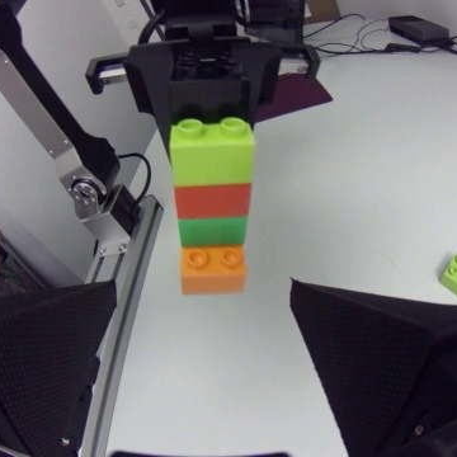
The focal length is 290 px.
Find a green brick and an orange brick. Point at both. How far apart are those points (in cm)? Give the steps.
Green brick: pixel (211, 146), depth: about 10.2 cm
Orange brick: pixel (206, 202), depth: about 11.5 cm
Difference in the image plane: about 2.0 cm
Depth difference = 11.5 - 10.2 = 1.3 cm
Straight-line distance = sqrt(difference in the image plane^2 + depth difference^2) = sqrt(2.0^2 + 1.3^2) = 2.4 cm
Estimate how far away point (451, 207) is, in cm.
25.8
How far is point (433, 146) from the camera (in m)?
0.329
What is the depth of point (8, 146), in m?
1.064
